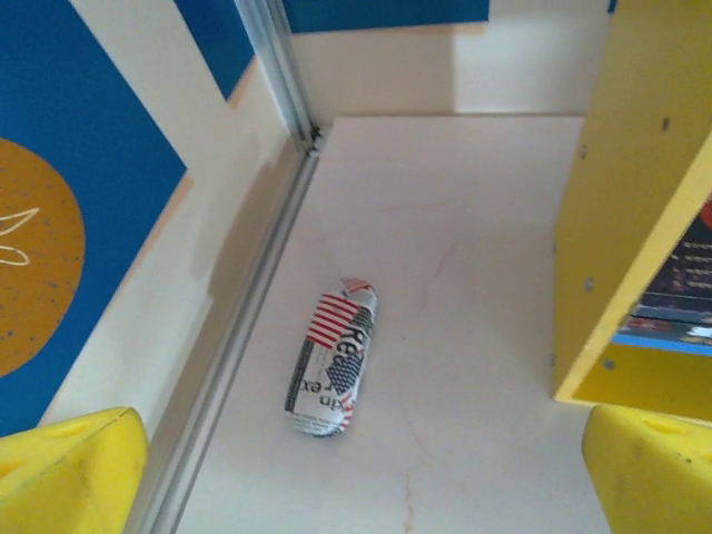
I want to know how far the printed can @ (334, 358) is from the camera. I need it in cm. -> Roughly 40.3 cm from the viewpoint.
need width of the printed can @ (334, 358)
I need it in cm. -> I'd say 6.2 cm.
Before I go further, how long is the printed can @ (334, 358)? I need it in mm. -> Somewhere around 158 mm.
